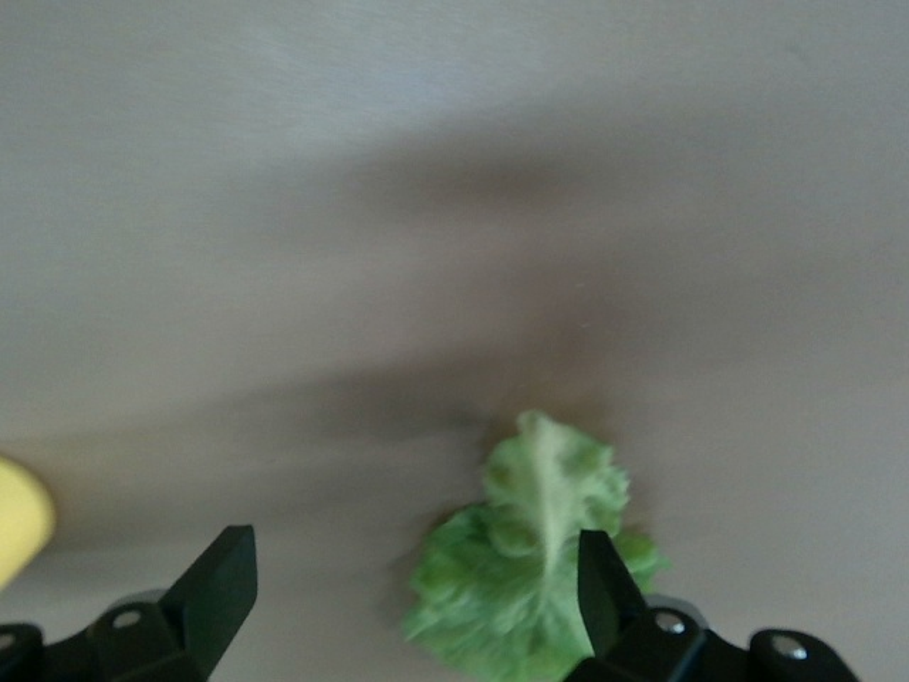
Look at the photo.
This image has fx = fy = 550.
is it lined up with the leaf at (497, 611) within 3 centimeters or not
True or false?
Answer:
False
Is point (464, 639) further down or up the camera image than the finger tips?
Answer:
Down
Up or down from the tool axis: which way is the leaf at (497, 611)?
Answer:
Down
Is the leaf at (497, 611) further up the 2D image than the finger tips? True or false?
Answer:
False
